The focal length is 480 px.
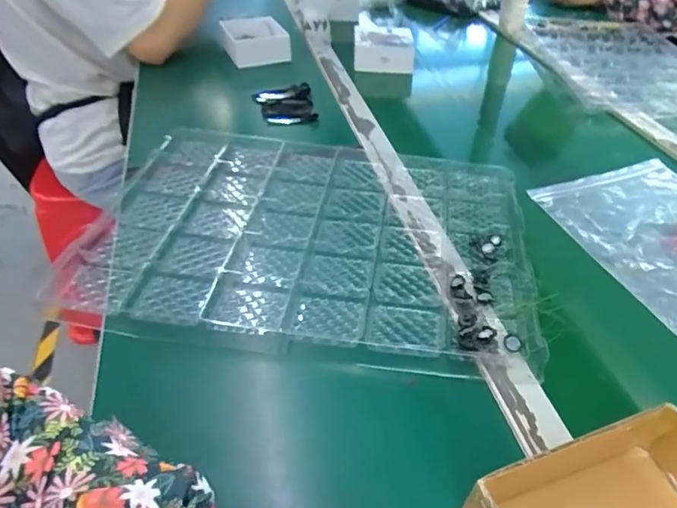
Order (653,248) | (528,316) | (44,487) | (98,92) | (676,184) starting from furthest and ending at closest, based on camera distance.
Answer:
(98,92) > (676,184) > (653,248) > (528,316) > (44,487)

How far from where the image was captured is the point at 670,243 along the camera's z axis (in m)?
0.533

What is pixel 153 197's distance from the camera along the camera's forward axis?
1.884 feet

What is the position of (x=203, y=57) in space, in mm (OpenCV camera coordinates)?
(-247, -363, 913)

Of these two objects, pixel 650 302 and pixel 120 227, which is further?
pixel 120 227

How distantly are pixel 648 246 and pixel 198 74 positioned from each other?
807 mm

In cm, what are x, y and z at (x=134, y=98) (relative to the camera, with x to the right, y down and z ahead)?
(-40.3, -30.8, 99.5)

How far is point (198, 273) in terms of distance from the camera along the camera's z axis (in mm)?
482

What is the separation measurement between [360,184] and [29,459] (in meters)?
0.425

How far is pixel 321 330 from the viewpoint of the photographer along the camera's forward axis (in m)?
0.431

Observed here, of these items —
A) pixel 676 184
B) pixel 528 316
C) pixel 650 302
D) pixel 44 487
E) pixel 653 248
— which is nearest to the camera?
pixel 44 487

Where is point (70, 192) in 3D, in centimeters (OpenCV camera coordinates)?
(-58.4, -13.5, 111.1)

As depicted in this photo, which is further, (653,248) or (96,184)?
(96,184)

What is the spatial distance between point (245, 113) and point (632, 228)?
1.903 ft

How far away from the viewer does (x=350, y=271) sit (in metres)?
0.488

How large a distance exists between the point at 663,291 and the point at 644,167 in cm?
26.2

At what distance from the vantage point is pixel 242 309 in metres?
0.447

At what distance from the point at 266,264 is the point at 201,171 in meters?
0.187

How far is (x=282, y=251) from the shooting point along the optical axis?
20.09 inches

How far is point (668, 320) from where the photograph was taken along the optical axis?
1.476 feet

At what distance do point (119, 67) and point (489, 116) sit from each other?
84.3cm

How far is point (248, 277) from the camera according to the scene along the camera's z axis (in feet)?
1.562

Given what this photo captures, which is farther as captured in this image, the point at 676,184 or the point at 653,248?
the point at 676,184
